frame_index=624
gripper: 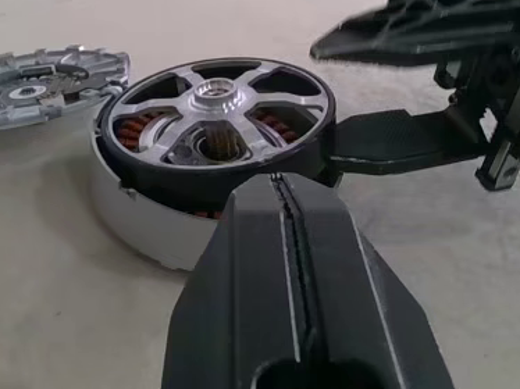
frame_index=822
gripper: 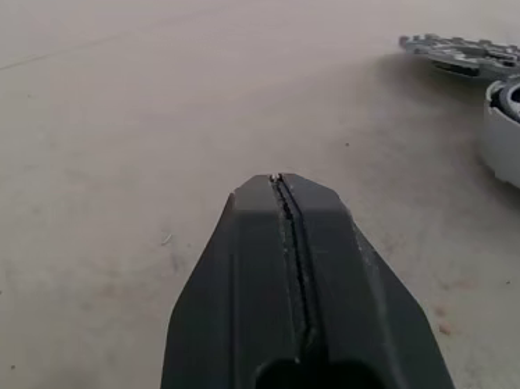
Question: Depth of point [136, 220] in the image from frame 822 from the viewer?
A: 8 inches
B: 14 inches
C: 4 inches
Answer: A

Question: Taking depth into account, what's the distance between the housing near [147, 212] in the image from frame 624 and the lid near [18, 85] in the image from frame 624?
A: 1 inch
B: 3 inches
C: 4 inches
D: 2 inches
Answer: C

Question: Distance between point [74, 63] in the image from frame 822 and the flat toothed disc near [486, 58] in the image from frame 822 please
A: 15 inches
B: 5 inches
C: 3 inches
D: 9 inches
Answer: D

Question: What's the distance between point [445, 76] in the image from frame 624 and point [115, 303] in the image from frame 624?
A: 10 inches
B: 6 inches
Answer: B

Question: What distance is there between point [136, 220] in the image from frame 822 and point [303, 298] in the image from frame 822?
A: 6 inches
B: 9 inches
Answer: A

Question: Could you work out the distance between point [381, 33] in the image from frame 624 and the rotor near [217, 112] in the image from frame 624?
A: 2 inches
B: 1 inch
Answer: A

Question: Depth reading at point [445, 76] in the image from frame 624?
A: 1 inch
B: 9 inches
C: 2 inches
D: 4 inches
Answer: B

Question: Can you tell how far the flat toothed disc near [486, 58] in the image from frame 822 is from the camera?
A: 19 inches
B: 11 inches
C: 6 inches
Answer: B

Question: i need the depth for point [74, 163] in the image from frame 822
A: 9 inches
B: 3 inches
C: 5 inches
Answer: A

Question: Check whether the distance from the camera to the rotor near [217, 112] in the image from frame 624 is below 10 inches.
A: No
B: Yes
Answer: B

